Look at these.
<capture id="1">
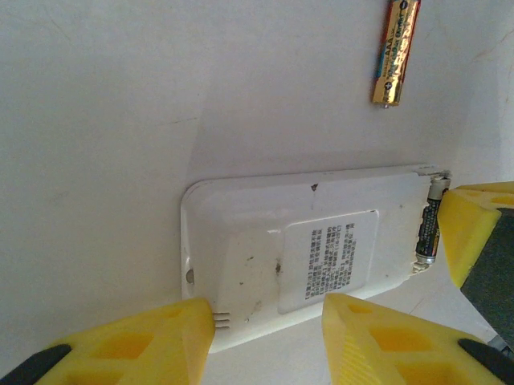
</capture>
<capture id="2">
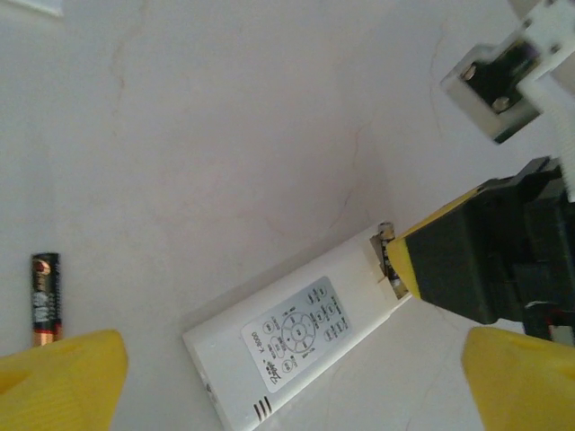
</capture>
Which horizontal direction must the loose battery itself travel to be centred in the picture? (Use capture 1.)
Left.

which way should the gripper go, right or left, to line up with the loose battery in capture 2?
Left.

